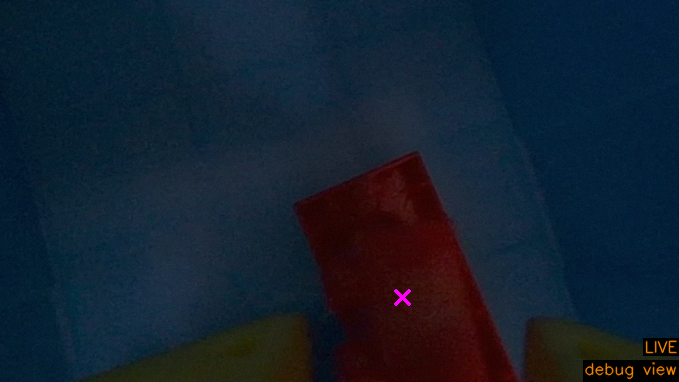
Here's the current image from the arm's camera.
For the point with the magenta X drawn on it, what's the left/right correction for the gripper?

left 0.2 cm

